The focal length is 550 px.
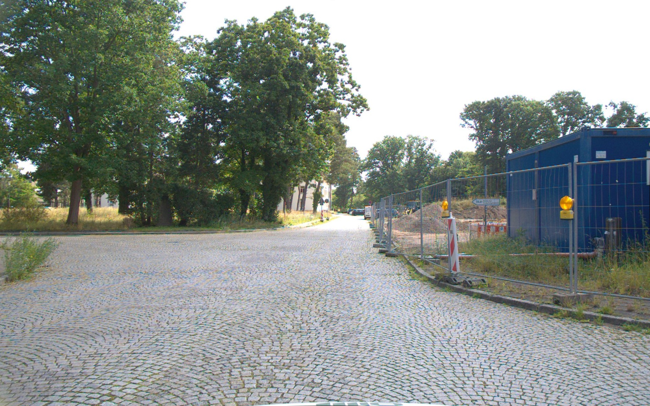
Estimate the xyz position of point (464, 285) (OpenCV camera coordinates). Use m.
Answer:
(2.54, 1.55, 10.34)

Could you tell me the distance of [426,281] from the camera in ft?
39.0

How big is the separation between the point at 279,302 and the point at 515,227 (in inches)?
404

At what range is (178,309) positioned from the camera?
8.43 metres

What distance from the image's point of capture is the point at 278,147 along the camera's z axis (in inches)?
1604

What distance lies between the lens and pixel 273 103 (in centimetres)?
4316

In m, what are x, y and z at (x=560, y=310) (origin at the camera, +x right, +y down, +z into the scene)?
(3.30, 1.51, 7.82)

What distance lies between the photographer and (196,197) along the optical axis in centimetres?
4194

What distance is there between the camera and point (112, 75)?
118 ft

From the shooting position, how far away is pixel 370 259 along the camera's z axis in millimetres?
17463

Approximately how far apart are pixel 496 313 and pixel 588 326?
55.4 inches

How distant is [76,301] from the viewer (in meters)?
9.52

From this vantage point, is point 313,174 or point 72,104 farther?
point 313,174

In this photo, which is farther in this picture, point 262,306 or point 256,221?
point 256,221

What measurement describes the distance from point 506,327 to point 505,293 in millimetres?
1971

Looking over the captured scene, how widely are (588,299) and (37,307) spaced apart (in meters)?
8.65

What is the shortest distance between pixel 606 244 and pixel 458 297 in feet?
12.5

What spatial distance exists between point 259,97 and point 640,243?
31.5 m

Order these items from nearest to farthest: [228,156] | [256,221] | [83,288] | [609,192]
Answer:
1. [83,288]
2. [609,192]
3. [256,221]
4. [228,156]

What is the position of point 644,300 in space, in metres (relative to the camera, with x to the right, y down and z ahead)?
(4.78, 1.47, 8.31)

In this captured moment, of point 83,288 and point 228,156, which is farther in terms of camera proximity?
point 228,156

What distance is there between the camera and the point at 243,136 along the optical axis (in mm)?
39356

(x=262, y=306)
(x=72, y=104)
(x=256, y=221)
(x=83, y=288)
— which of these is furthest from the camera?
(x=256, y=221)
